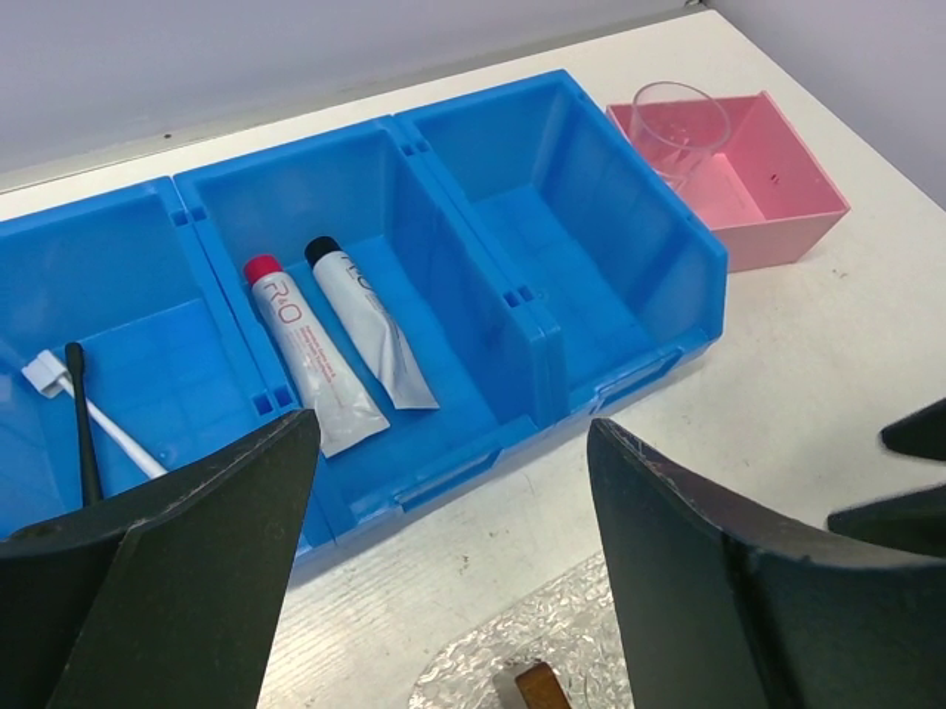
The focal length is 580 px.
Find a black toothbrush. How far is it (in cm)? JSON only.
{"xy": [93, 483], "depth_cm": 35.2}
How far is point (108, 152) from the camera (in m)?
0.514
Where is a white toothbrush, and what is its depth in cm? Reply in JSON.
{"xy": [48, 375], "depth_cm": 37.9}
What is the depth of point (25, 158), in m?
0.494
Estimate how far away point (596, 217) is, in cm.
47.7
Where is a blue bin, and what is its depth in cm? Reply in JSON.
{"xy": [346, 183], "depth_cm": 42.1}
